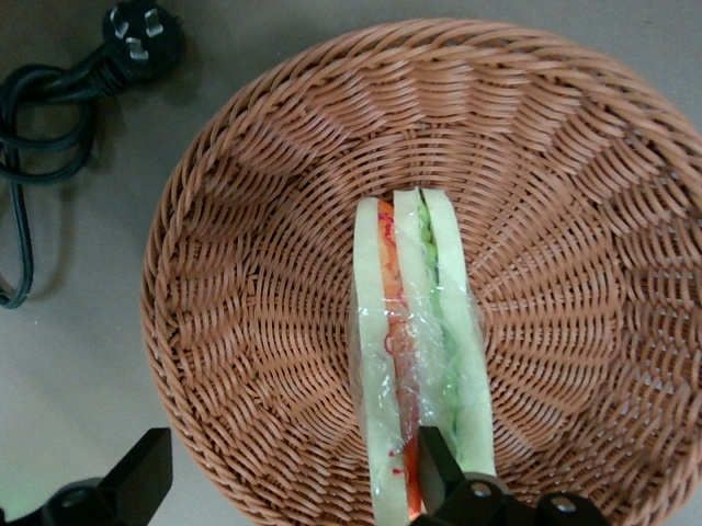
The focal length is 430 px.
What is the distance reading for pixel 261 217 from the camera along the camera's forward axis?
24.5 cm

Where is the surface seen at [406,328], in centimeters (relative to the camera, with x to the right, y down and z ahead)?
(2.1, 2.5, 17.5)

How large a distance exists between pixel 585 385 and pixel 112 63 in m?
0.316

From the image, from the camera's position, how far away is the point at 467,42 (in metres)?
0.170

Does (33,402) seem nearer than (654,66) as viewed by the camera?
No

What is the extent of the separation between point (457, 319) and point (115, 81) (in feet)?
0.729

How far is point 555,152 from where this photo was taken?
209mm

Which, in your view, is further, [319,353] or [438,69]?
[319,353]

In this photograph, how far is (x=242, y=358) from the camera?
0.269 meters

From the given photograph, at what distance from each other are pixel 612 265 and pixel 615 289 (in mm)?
14

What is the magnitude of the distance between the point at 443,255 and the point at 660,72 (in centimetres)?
14.4

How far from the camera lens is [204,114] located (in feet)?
0.816

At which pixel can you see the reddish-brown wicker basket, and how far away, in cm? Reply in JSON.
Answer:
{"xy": [253, 274], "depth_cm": 25.7}

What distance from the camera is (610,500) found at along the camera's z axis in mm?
222

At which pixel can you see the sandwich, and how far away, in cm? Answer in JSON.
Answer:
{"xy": [412, 351], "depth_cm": 16.9}

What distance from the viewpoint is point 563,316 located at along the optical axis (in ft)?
0.754

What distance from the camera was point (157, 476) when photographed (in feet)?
0.434

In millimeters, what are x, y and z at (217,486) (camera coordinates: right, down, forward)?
(-79, 126, 245)

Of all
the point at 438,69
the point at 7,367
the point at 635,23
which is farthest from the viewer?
the point at 7,367
